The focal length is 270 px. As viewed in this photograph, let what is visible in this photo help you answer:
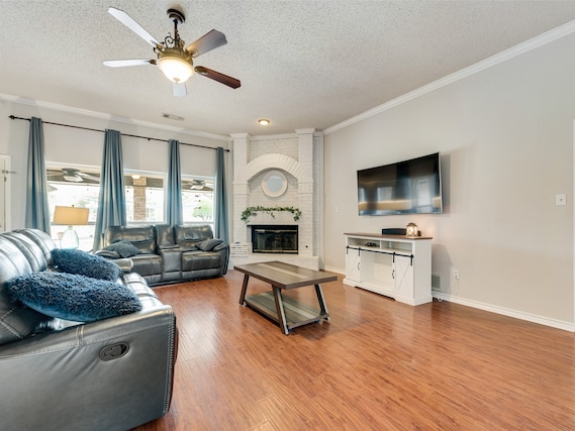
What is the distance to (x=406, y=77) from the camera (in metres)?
3.46

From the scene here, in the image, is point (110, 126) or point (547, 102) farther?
point (110, 126)

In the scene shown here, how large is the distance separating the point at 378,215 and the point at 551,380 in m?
2.86

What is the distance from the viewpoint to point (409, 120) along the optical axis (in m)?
3.96

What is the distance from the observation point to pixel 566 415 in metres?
1.45

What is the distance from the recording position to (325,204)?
223 inches

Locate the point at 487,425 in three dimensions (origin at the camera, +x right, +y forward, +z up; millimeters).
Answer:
(1055, 1392, -1107)

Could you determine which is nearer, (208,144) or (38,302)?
(38,302)

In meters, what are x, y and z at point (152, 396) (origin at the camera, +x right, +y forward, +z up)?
(-0.68, 1.38, -0.92)

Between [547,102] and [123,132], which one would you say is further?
[123,132]

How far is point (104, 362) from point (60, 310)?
12.1 inches

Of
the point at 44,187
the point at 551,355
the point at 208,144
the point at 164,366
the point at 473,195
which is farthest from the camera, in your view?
the point at 208,144

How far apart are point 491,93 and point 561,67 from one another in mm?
585

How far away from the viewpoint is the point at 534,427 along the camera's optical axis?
1.37 metres

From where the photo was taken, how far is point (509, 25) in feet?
8.24

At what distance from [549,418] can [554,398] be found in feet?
0.81

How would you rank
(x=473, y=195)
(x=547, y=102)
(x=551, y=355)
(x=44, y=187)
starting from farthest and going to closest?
(x=44, y=187) > (x=473, y=195) > (x=547, y=102) > (x=551, y=355)

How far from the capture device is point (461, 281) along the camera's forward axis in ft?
11.0

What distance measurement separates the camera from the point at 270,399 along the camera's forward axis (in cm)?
163

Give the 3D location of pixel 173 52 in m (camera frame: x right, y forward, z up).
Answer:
(-0.96, 2.29, 1.37)

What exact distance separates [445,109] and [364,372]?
3.38 m

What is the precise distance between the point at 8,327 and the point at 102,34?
2.86 m

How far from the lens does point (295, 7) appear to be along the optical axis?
233 cm
